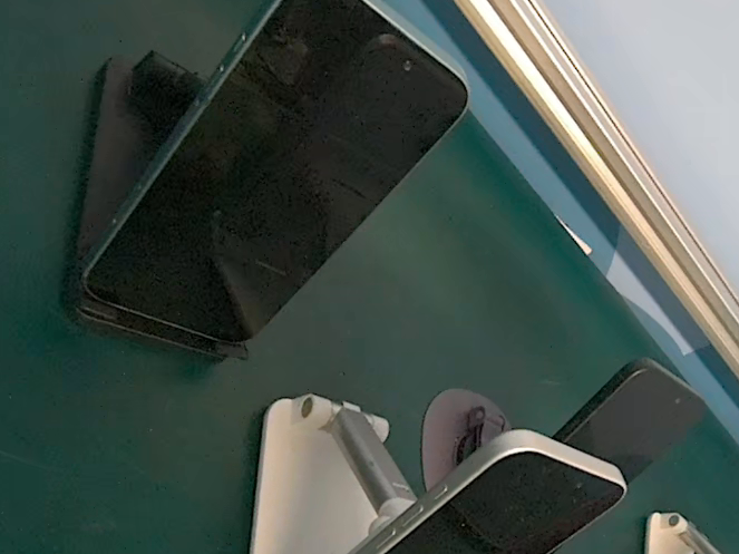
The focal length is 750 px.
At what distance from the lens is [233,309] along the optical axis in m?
0.313

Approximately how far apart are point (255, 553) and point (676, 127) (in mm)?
376

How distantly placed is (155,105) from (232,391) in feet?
0.389

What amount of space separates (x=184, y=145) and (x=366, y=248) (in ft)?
0.584

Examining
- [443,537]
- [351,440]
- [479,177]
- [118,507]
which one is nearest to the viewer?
[443,537]

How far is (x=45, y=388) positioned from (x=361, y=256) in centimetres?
17.3

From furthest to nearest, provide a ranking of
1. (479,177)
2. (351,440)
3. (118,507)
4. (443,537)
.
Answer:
(479,177)
(351,440)
(118,507)
(443,537)

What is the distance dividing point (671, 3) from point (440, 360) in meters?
0.245

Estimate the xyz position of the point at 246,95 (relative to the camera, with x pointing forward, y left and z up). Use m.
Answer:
(0.243, 0.034, 0.049)

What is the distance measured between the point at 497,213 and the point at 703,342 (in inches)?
8.71

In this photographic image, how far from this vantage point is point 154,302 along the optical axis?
0.304 meters

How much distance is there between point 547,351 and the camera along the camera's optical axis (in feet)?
1.640

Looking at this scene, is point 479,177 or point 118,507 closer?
point 118,507

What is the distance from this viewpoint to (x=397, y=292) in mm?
424

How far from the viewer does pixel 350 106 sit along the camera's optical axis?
25.0 centimetres

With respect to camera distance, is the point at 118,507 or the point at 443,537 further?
the point at 118,507

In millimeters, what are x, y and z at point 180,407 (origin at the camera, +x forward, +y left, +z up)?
(322, 75, -52)

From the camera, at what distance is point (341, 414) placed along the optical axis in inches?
13.23

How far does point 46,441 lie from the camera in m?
0.287

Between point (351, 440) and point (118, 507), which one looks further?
point (351, 440)

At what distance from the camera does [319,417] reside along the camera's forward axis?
1.106 ft

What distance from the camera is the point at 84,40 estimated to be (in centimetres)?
35.4

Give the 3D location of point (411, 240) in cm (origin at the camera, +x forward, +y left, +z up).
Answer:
(44.6, -2.8, 1.7)
